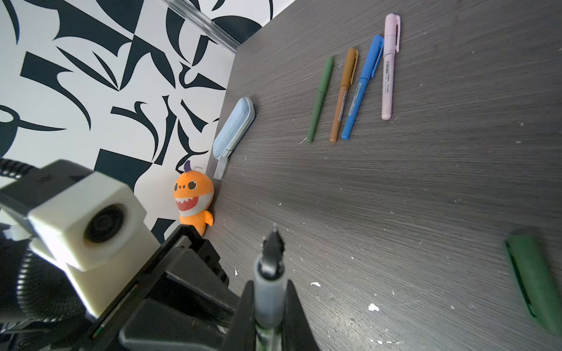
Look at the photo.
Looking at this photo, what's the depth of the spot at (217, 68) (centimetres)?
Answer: 73.5 centimetres
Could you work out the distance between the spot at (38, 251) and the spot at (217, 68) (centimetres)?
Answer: 77.1 centimetres
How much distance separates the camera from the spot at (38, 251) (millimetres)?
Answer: 91 millimetres
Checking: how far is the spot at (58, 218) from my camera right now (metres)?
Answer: 0.081 metres
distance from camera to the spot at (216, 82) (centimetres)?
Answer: 73.8 centimetres
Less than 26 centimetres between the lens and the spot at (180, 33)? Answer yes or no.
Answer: No
